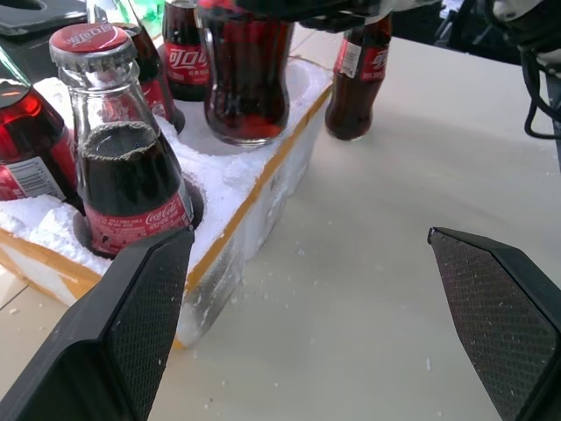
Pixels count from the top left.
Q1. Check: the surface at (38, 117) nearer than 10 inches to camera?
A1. yes

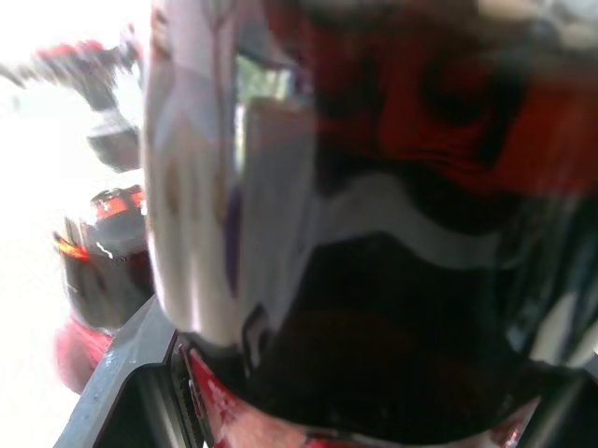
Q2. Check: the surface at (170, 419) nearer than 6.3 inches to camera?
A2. yes

